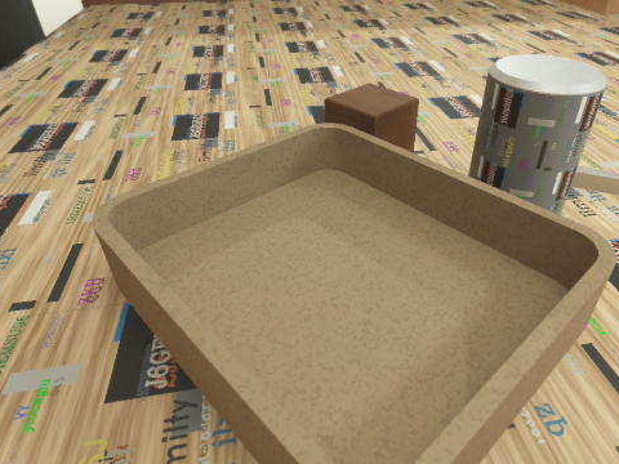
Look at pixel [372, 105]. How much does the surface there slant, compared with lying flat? Approx. 0 deg
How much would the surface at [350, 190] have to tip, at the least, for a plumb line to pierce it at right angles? Approx. 0 deg
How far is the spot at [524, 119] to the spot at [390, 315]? Approx. 0.150 metres
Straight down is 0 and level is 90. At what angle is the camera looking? Approx. 53 deg
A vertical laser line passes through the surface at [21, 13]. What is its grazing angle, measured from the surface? Approx. 0 deg
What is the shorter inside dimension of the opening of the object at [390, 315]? Approx. 0.189 metres
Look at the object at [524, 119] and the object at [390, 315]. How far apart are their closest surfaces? Approx. 0.022 metres
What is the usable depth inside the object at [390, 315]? Approx. 0.039 metres
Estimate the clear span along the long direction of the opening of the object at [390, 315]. Approx. 0.228 metres
